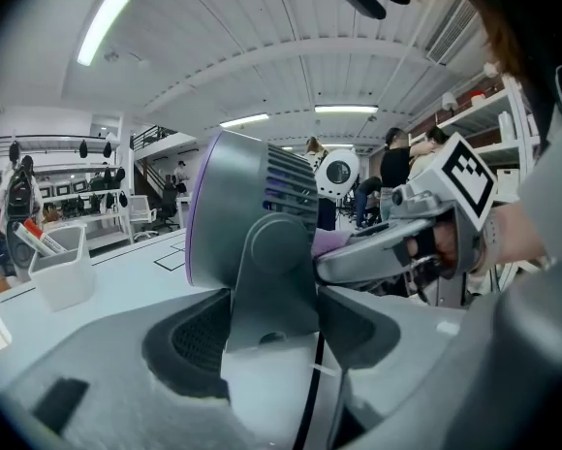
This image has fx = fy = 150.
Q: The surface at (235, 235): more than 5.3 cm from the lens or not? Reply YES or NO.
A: YES
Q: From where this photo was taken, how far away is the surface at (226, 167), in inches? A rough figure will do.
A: Roughly 3 in from the viewpoint.
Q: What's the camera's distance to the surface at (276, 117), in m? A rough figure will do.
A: 3.47 m or so.
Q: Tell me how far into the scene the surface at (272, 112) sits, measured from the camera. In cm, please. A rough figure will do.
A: Close to 320 cm.
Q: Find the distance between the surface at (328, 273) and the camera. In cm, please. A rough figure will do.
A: About 11 cm from the camera.
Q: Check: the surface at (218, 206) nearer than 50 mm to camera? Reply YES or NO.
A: NO
